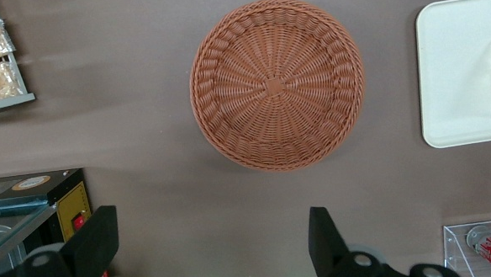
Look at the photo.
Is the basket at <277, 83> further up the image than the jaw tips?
yes
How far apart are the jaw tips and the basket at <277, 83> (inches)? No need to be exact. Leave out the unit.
17
